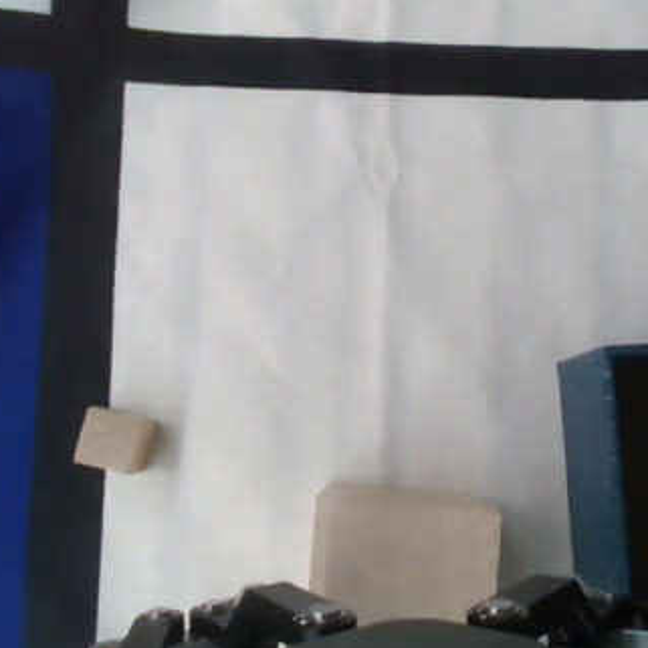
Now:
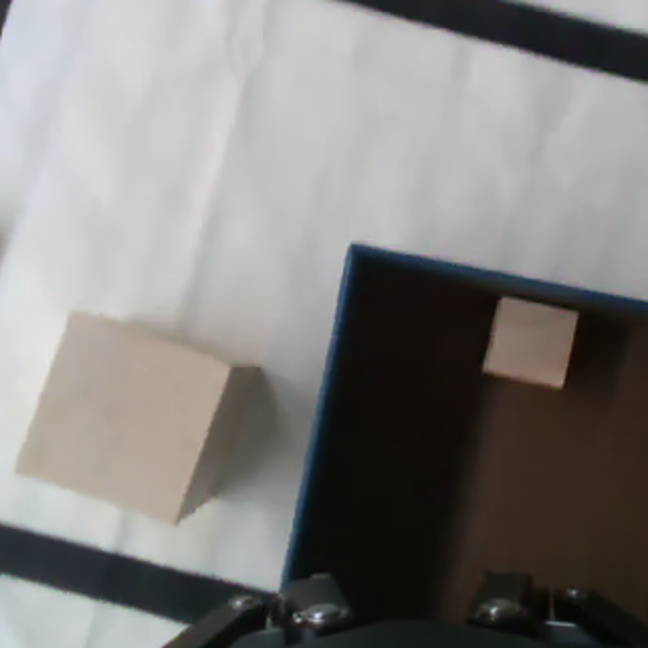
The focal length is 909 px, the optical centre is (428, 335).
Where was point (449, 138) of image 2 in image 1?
[611, 209]
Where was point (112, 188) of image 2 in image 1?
[276, 350]
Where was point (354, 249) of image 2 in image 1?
[605, 351]
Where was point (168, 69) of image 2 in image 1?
[304, 211]
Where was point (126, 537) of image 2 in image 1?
out of view
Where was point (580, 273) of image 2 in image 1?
out of view
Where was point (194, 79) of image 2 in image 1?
[334, 214]
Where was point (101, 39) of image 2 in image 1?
[227, 197]
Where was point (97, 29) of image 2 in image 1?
[220, 187]
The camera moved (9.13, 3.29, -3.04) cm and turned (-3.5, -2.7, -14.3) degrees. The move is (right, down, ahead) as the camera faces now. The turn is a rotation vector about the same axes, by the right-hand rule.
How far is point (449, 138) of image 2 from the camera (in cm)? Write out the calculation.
In image 1: (611, 209)
Lens distortion: small
Without the rotation = (611, 209) rotated by (3.5, 2.7, 14.3) degrees = (691, 206)
Disparity in x = 691 - 449 = 242 px
Pixels from centre = 691 - 428 = 263 px
Depth = (focal length * move right - pixels from centre * move ahead) / disparity = (909 * 9.13 - 263 * (-3.04)) / 242 = (8299.17 - (-799.52)) / 242 = 9098.69 / 242 = 37.6 cm
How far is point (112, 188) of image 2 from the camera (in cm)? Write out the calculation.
In image 1: (276, 350)
Lens distortion: small
Without the rotation = (276, 350) rotated by (3.5, 2.7, 14.3) degrees = (327, 263)
Disparity in x = 327 - 112 = 215 px
Pixels from centre = 327 - 428 = -101 px
Depth = (focal length * move right - pixels from centre * move ahead) / disparity = (909 * 9.13 - (-101) * (-3.04)) / 215 = (8299.17 - 307.04) / 215 = 7992.13 / 215 = 37.2 cm
